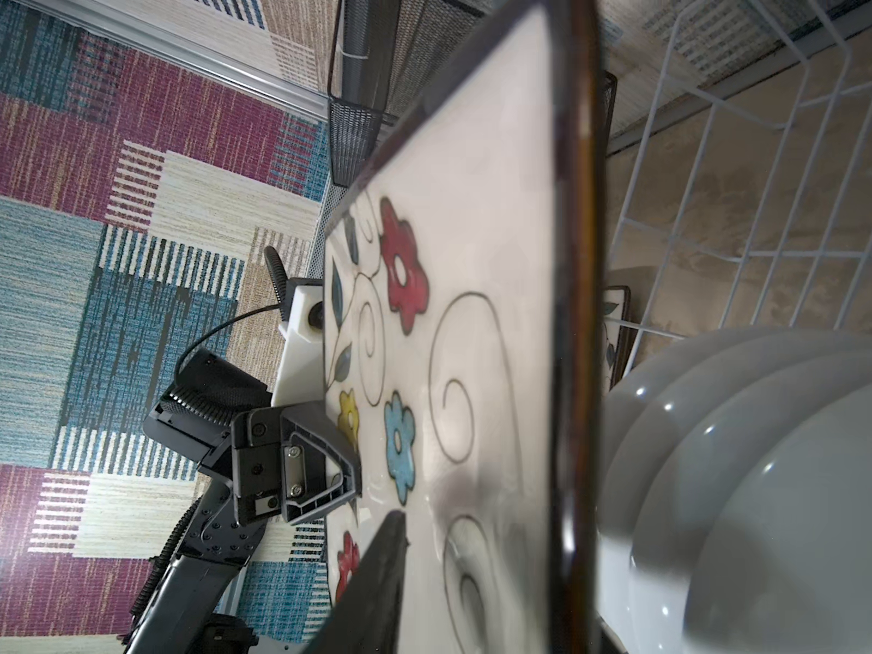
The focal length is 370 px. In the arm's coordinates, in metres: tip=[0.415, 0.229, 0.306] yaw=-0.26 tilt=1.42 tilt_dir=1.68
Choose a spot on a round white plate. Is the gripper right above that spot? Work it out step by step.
Round white plate: at (794, 577)
Spot straight below the gripper: (739, 561)
Offset right in the image ≈ 0.013 m
Offset up in the image ≈ -0.006 m
Image right, in the arm's axes = (cos(yaw), sin(yaw)) = (cos(-0.26), sin(-0.26)) = (0.966, -0.257)
Image up, in the arm's axes = (-sin(yaw), cos(yaw)) = (0.257, 0.966)
Move = offset right × image right + offset up × image up = 0.013 × (0.966, -0.257) + (-0.006) × (0.257, 0.966) = (0.011, -0.009) m
Target = tip + move = (0.415, 0.229) + (0.011, -0.009) = (0.426, 0.220) m
Length of the move = √(0.011² + (-0.009)²) = 0.014 m
Lined up (within 0.02 m)? 0.014 < 0.02, so yes
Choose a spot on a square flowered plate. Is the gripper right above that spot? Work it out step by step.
Square flowered plate: at (467, 228)
Spot straight below the gripper: (739, 561)
Offset right in the image ≈ 0.058 m, after correcting for the viewing angle (in raw pixels, the point is left of the landing spot)
Offset up in the image ≈ 0.036 m
Image right, in the arm's axes = (cos(yaw), sin(yaw)) = (cos(-0.26), sin(-0.26)) = (0.966, -0.257)
Image up, in the arm's axes = (-sin(yaw), cos(yaw)) = (0.257, 0.966)
Move = offset right × image right + offset up × image up = 0.058 × (0.966, -0.257) + 0.036 × (0.257, 0.966) = (0.065, 0.020) m
Target = tip + move = (0.415, 0.229) + (0.065, 0.020) = (0.480, 0.249) m
Length of the move = √(0.065² + 0.020²) = 0.068 m
Lined up (within 0.02 m)? 0.068 ≥ 0.02, so no
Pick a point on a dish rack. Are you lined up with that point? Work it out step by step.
Dish rack: at (831, 257)
Spot straight below the gripper: (739, 561)
Offset right in the image ≈ 0.046 m
Offset up in the image ≈ 0.183 m
Image right, in the arm's axes = (cos(yaw), sin(yaw)) = (cos(-0.26), sin(-0.26)) = (0.966, -0.257)
Image up, in the arm's axes = (-sin(yaw), cos(yaw)) = (0.257, 0.966)
Move = offset right × image right + offset up × image up = 0.046 × (0.966, -0.257) + 0.183 × (0.257, 0.966) = (0.091, 0.165) m
Target = tip + move = (0.415, 0.229) + (0.091, 0.165) = (0.506, 0.394) m
Length of the move = √(0.091² + 0.165²) = 0.188 m
Lined up (within 0.02 m)? 0.188 ≥ 0.02, so no
